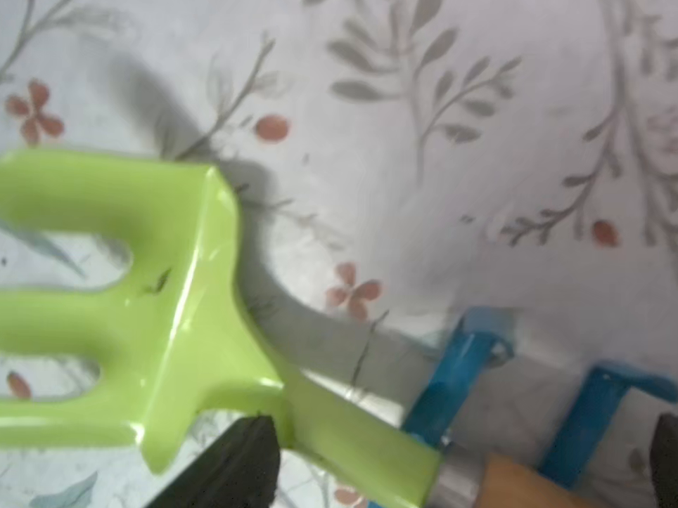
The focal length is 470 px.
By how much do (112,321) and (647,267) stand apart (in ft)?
0.41

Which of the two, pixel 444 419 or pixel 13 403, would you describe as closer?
pixel 444 419

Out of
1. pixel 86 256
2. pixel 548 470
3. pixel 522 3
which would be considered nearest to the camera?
pixel 522 3

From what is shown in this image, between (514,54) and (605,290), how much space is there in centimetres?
5.2

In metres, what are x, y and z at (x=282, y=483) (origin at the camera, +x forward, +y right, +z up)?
(0.138, -0.012, -0.054)

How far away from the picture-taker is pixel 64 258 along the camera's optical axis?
140 millimetres

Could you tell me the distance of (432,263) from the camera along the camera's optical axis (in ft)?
0.35

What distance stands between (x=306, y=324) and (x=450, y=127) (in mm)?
56

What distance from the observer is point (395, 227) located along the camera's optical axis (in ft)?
0.35

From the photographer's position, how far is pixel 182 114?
11.7cm

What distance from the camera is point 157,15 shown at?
11.2 centimetres

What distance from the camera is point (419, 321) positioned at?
112 mm

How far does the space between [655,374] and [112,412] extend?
0.13 metres

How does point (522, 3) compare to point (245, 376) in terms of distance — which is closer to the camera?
point (522, 3)

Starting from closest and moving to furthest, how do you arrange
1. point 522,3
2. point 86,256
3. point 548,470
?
point 522,3
point 548,470
point 86,256

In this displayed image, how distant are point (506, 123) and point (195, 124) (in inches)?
2.78

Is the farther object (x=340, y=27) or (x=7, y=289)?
(x=7, y=289)

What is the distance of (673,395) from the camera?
0.314ft

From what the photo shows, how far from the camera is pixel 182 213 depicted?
0.12 meters

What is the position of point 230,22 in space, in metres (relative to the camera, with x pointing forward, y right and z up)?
(0.107, -0.023, 0.047)

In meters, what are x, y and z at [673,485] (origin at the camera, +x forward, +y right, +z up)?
(0.083, 0.063, -0.042)

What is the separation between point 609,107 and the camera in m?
0.08

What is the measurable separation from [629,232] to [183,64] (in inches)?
4.11
